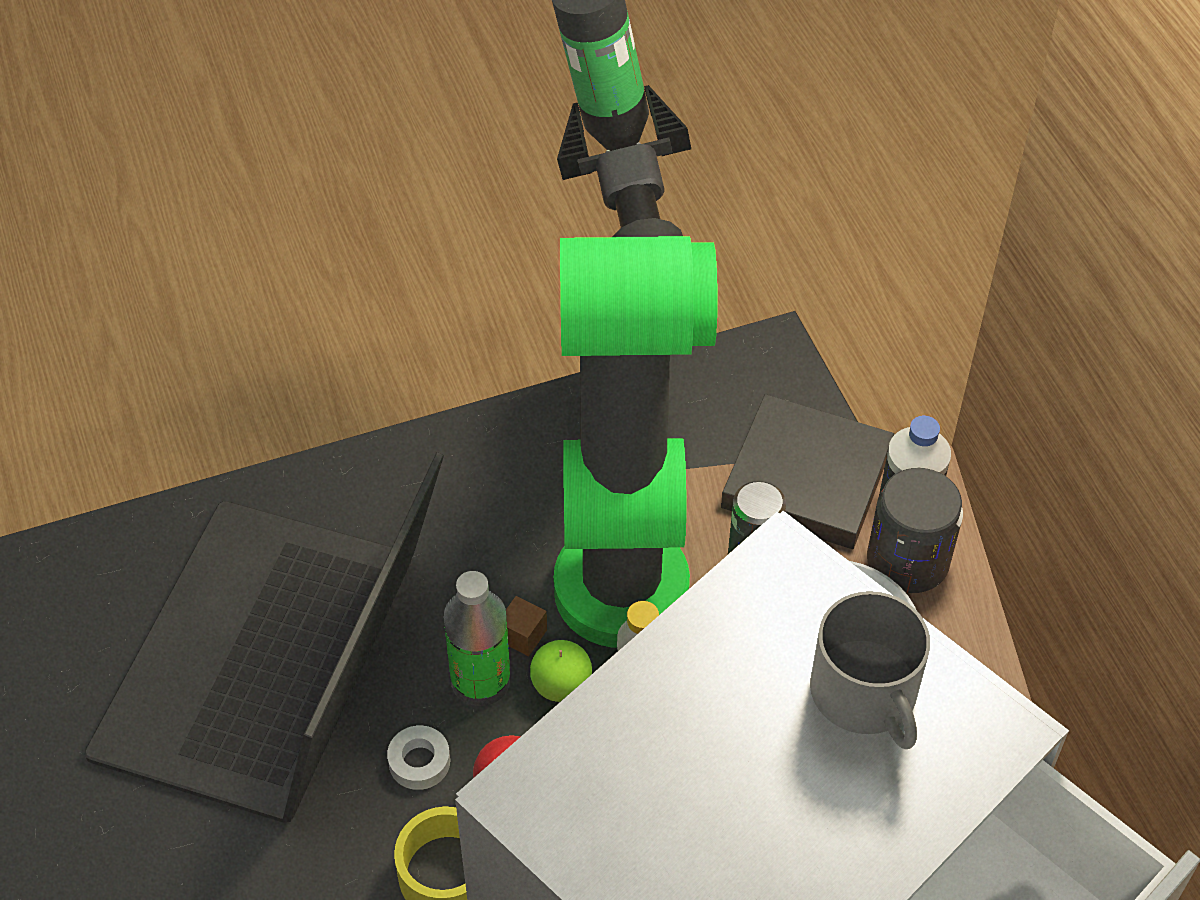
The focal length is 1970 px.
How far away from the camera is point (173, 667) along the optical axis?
1.984 m

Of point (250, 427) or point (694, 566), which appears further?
point (250, 427)

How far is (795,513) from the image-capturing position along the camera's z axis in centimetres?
207.6

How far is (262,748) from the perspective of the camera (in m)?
1.930

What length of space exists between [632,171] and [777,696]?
708mm

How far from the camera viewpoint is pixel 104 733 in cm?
193.9

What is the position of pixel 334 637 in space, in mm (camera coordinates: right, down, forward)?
(-271, 191, 2006)

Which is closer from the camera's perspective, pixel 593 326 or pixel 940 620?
pixel 593 326

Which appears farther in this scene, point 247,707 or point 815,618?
point 247,707

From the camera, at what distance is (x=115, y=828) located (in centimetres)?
189.1

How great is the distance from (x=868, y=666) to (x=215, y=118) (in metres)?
2.302

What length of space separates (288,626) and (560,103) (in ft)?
5.924

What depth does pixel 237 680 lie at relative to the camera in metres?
1.976

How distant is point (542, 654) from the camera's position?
76.71 inches

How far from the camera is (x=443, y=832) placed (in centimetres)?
187.9

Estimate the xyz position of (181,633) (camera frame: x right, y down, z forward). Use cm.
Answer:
(-42.7, 18.7, 200.8)

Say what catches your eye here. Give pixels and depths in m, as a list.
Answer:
- laptop (255, 657): 1.990 m
- jar (915, 529): 1.964 m

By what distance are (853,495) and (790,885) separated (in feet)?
2.168
